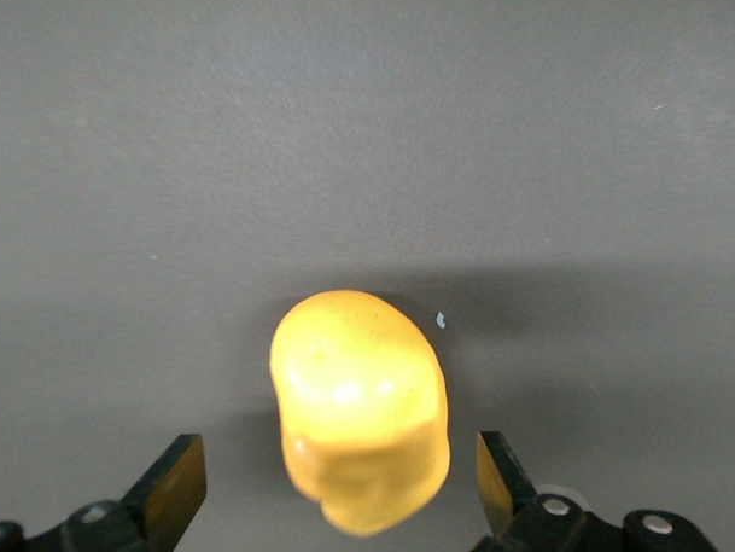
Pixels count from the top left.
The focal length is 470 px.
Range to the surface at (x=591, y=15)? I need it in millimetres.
Roughly 184 millimetres from the viewpoint.
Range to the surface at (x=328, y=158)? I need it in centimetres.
About 19.2 centimetres.
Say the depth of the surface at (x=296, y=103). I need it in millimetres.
Roughly 189 millimetres from the viewpoint.
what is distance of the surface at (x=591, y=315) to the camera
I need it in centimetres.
Approximately 19.9 centimetres.
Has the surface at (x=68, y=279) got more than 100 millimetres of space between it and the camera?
yep
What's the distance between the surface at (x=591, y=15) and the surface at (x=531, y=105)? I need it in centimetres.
4.1 centimetres
